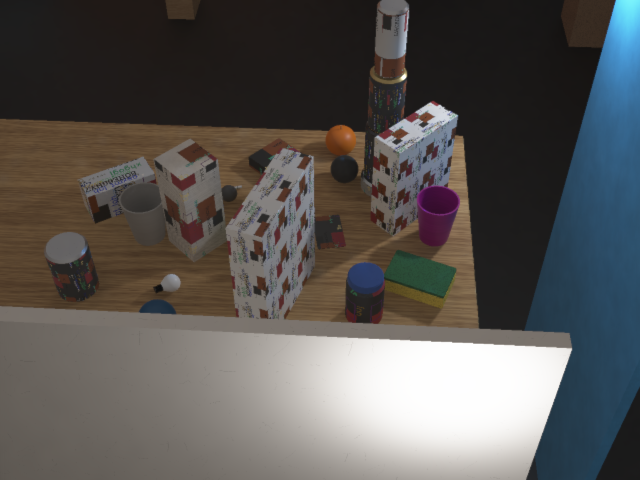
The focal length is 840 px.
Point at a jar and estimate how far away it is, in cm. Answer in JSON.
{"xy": [364, 293], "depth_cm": 138.8}
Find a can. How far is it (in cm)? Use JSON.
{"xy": [391, 38], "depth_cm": 142.5}
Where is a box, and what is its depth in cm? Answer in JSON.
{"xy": [191, 199], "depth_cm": 146.4}
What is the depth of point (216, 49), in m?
3.35
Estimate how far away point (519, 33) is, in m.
3.42
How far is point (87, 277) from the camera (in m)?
1.47
